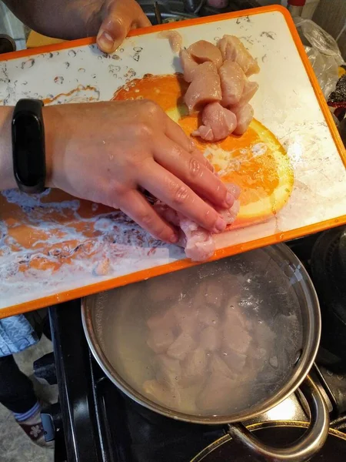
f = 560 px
The saucepan has a width of 184 millimeters.
The overall length of the black wristband works out to 65 millimeters.
To grasp the raw chicken piece near (203, 88), the gripper must open about 28 millimeters.
